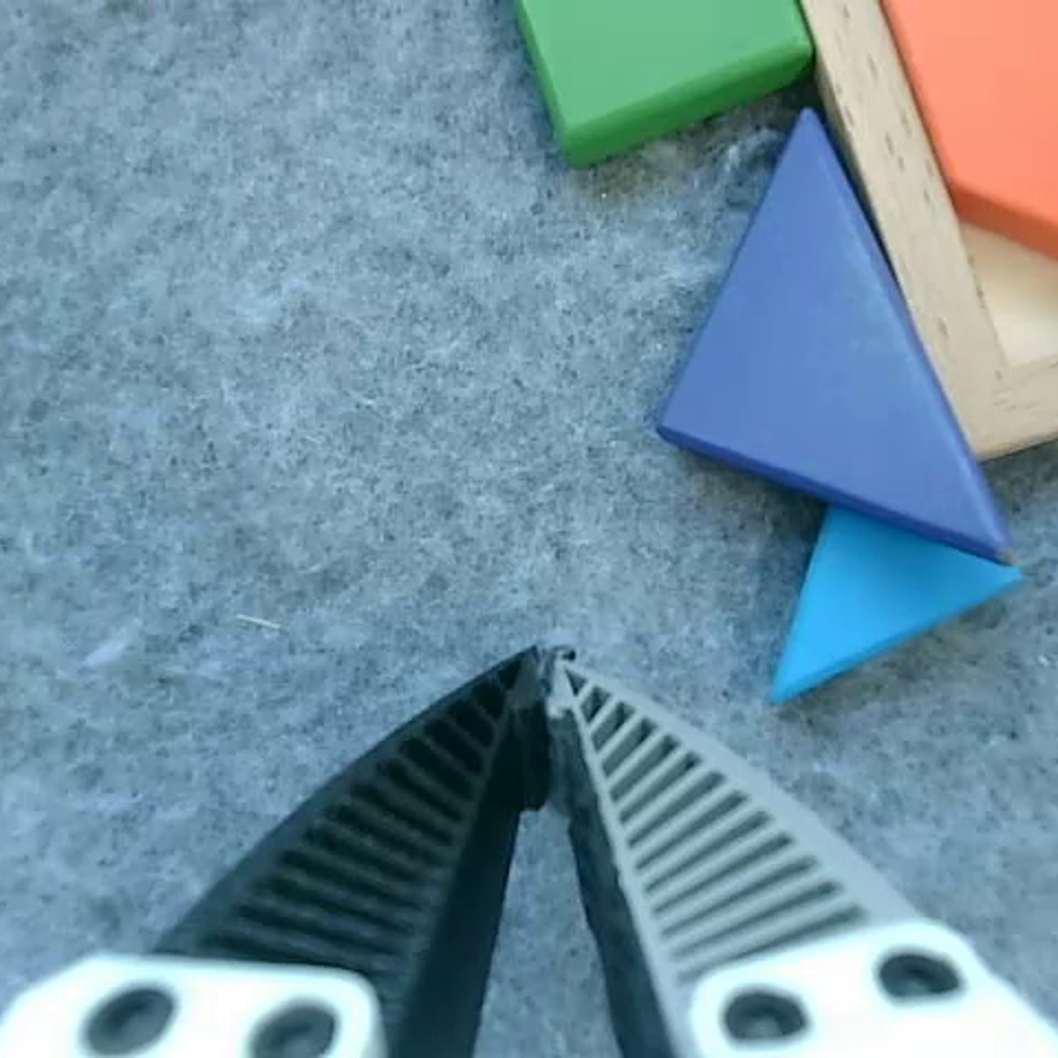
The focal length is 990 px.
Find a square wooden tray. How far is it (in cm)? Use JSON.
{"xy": [1043, 353], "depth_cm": 12.4}
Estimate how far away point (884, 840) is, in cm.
12.8
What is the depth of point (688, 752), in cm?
10.3
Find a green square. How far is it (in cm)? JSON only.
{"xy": [633, 71], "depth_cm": 13.3}
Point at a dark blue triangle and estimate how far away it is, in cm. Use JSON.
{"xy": [810, 386], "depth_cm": 12.1}
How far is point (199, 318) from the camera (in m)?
0.150
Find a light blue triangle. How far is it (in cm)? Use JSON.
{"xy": [878, 585], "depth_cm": 12.2}
